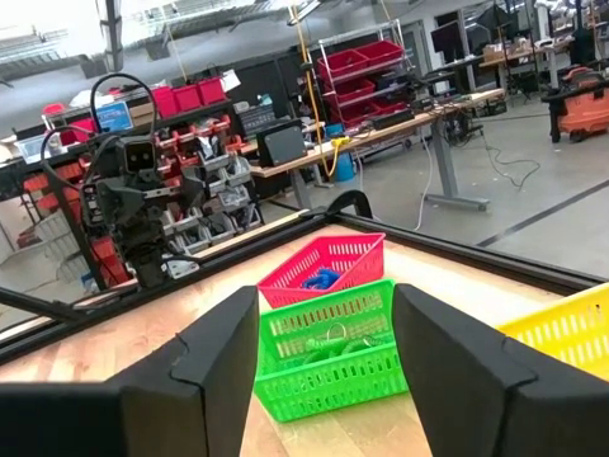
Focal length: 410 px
depth check: point (407, 23) beyond point (307, 155)? Format: JSON
Answer: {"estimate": true}
So how far is point (407, 23) from point (553, 127) (feet)? Format: JSON
Answer: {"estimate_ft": 7.4}
Length of the straight line joining point (251, 197) and point (542, 163) (feet)? Format: JSON
Answer: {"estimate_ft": 8.3}
which is nearer, point (251, 197) or point (553, 127)
Format: JSON
Answer: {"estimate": "point (251, 197)"}
how far away is point (317, 99) from the camera in this shot
Give it in feet. Format: JSON
Answer: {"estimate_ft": 16.5}
Hey, which is nearer the camera, point (264, 108) or point (542, 163)? Format: JSON
Answer: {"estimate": "point (542, 163)"}
Now find how far point (264, 108) is from point (317, 99). Give it in feet. Format: JSON
Answer: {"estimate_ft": 2.2}
